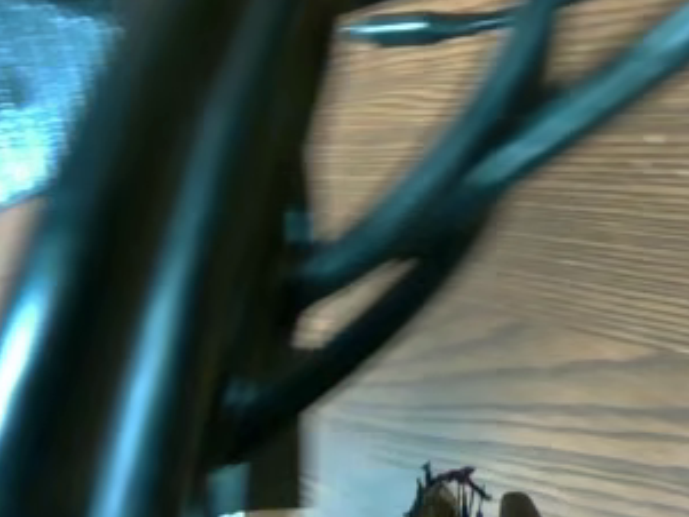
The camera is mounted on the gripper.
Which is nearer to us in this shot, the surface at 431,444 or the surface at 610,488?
The surface at 610,488.
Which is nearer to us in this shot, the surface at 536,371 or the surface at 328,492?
The surface at 536,371.
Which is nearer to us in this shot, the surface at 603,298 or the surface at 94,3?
The surface at 94,3.
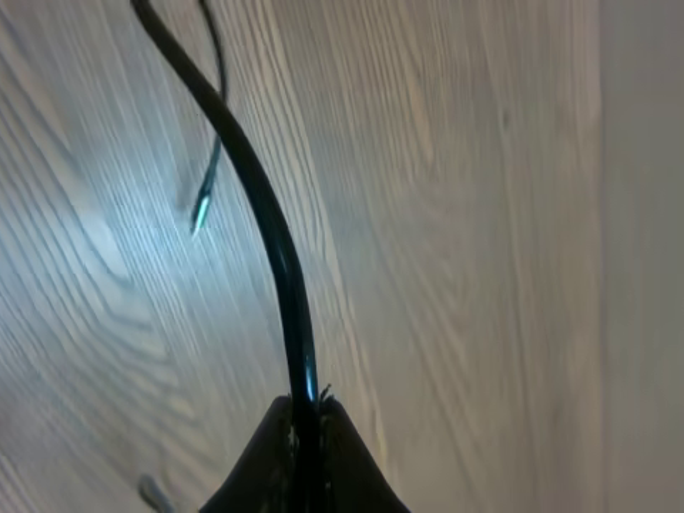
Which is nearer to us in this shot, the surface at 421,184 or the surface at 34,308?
The surface at 34,308.
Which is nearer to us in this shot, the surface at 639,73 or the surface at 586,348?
The surface at 639,73.
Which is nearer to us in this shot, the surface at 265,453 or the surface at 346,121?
The surface at 265,453.
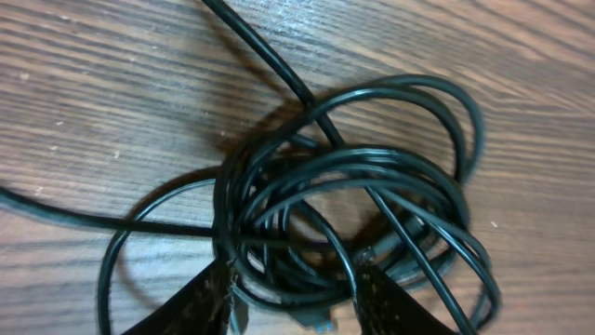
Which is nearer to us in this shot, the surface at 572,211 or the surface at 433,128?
The surface at 433,128.
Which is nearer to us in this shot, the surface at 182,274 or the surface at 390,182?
The surface at 390,182.
